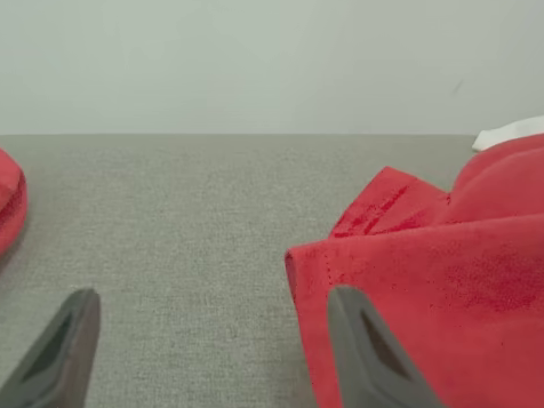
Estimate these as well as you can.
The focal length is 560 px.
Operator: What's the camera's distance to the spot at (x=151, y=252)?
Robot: 30 cm.
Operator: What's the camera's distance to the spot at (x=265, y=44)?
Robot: 64 cm.
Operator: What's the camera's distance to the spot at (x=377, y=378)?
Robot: 8 cm.
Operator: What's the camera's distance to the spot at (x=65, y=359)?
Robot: 8 cm.
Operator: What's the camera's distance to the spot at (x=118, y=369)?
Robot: 22 cm.
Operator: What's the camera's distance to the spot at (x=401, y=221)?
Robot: 29 cm.
